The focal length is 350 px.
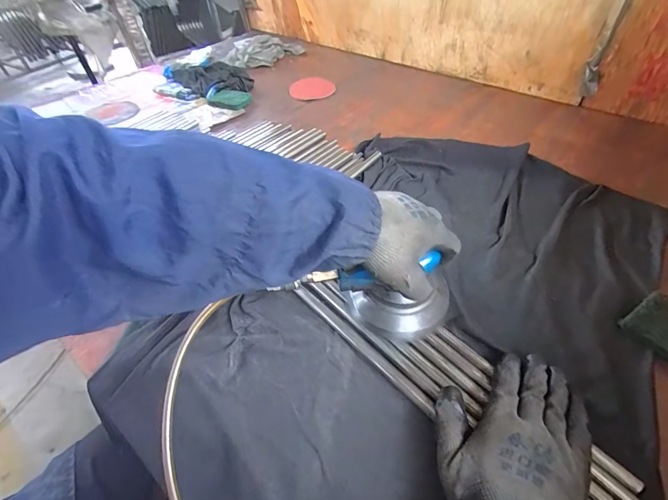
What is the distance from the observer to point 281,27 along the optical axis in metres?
1.16

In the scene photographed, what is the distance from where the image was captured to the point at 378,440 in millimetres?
319

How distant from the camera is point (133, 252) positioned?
24.5cm

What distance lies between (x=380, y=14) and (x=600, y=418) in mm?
1012

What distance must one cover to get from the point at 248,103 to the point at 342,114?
24.1cm

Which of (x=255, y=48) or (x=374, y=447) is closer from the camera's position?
(x=374, y=447)

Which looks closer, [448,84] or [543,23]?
[543,23]

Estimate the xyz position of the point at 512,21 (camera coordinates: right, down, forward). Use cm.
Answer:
(37.6, -48.2, 73.2)

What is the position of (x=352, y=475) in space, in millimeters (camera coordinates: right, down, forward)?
(16, 196, 302)

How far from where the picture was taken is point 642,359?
35.3 centimetres

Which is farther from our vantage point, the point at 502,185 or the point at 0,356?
the point at 502,185

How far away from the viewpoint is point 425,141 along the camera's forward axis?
677 millimetres

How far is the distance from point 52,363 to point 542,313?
1.45 metres

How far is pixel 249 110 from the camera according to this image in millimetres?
854

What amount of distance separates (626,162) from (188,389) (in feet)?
2.43

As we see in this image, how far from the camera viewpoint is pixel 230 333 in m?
0.41

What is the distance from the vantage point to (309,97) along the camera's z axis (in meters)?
0.85

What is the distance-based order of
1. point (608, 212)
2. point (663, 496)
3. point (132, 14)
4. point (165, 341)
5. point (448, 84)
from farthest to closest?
1. point (132, 14)
2. point (448, 84)
3. point (608, 212)
4. point (165, 341)
5. point (663, 496)

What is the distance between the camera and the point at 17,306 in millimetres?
210

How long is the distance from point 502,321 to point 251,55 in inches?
38.86

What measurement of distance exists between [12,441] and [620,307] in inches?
59.98

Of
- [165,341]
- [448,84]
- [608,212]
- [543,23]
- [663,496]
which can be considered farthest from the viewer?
[448,84]

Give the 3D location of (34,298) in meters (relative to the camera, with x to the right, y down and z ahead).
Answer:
(-0.183, 0.029, 0.212)
